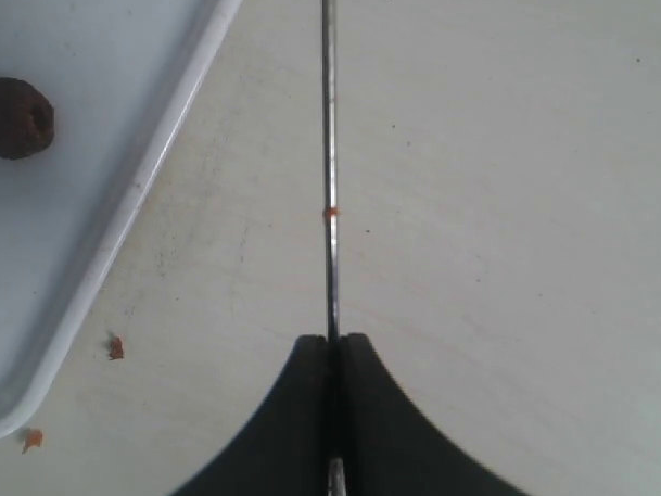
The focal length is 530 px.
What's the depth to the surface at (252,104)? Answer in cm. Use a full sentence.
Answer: In camera coordinates, the surface at (252,104) has a depth of 19.6cm.
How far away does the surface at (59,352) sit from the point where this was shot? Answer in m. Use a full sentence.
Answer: The range from the camera to the surface at (59,352) is 0.197m.
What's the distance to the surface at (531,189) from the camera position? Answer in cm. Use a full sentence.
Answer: Seen from the camera, the surface at (531,189) lies at a depth of 18.6cm.
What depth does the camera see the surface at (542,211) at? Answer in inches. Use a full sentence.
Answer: From the lens, the surface at (542,211) is about 7.3in away.
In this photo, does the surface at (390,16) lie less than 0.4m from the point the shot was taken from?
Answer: Yes
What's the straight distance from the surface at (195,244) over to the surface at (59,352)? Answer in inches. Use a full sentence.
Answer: As the crow flies, the surface at (195,244) to the surface at (59,352) is 2.5in.
